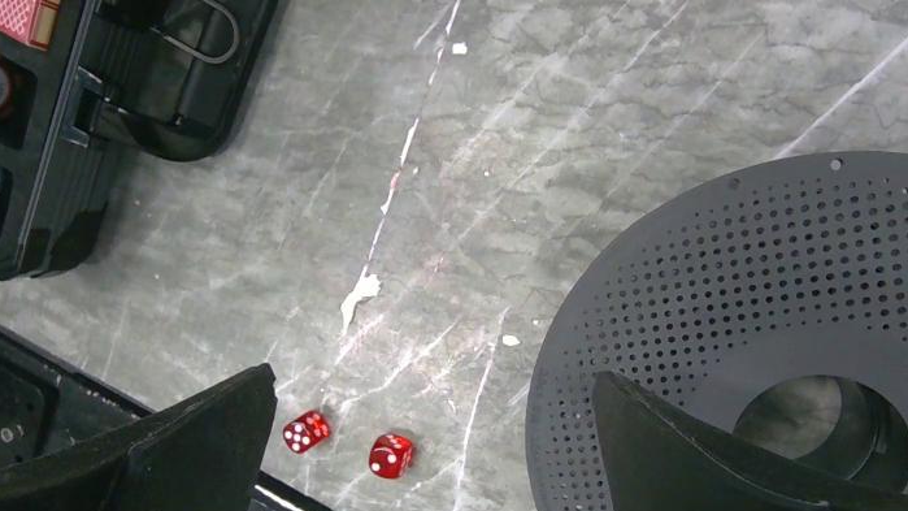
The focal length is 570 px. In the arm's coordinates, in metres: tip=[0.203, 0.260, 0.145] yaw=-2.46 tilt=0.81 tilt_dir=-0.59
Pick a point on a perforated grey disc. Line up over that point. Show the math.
Perforated grey disc: at (808, 269)
Where the gripper would land: (526, 319)
Error right in the image ≈ 0.105 m
Error up in the image ≈ 0.027 m
Image right, in the arm's axes = (cos(yaw), sin(yaw)) = (cos(-2.46), sin(-2.46)) = (-0.777, -0.630)
Image up, in the arm's axes = (-sin(yaw), cos(yaw)) = (0.630, -0.777)
Move = error right * image right + error up * image up = 0.105 * (-0.777, -0.630) + 0.027 * (0.630, -0.777) = (-0.065, -0.087) m
New position = tip + move = (0.203, 0.260) + (-0.065, -0.087) = (0.138, 0.173) m
Distance to move = sqrt((-0.065)^2 + (-0.087)^2) = 0.109 m
Already lined up (within 0.02 m)? 0.109 >= 0.02, so no
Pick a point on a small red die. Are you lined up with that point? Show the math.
Small red die: at (307, 429)
Where the gripper would land: (526, 319)
Error right in the image ≈ -0.114 m
Error up in the image ≈ -0.062 m
Image right, in the arm's axes = (cos(yaw), sin(yaw)) = (cos(-2.46), sin(-2.46)) = (-0.777, -0.630)
Image up, in the arm's axes = (-sin(yaw), cos(yaw)) = (0.630, -0.777)
Move = error right * image right + error up * image up = -0.114 * (-0.777, -0.630) + (-0.062) * (0.630, -0.777) = (0.050, 0.120) m
New position = tip + move = (0.203, 0.260) + (0.050, 0.120) = (0.253, 0.380) m
Distance to move = sqrt(0.050^2 + 0.120^2) = 0.130 m
Lined up (within 0.02 m)? 0.130 >= 0.02, so no
